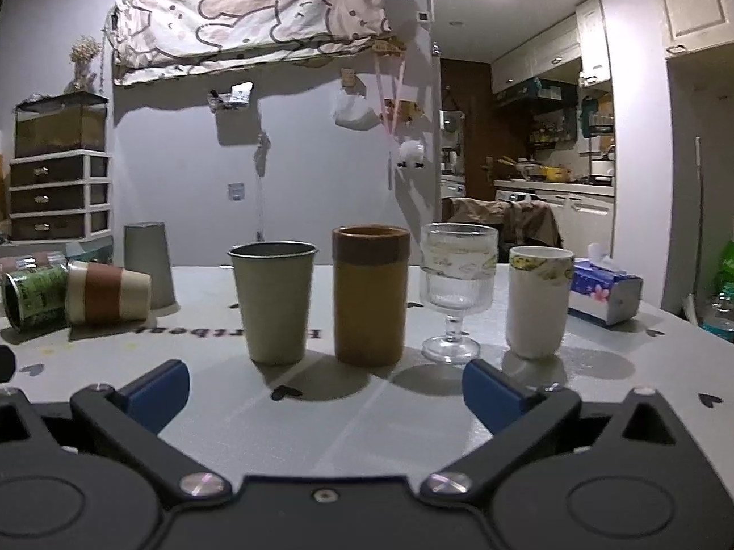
To fix the centring error on the tissue pack, should the camera be rotated left or right? Answer in JSON. -> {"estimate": "right"}
Suppose the tissue pack stays put and the tan cup at 369,255 gets nudged toward it. Seen from the camera, does the tan cup at 369,255 slide left or right? Answer in JSON. -> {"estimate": "right"}
In a horizontally flipped copy of this image, which side of the grey cup at 274,272 would the white mug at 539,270 be on, right or left? Answer in JSON. -> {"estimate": "left"}
Listing them right to left as the camera sees them, which should I name first, the white mug or the tan cup at 369,255? Answer in JSON. -> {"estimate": "the white mug"}
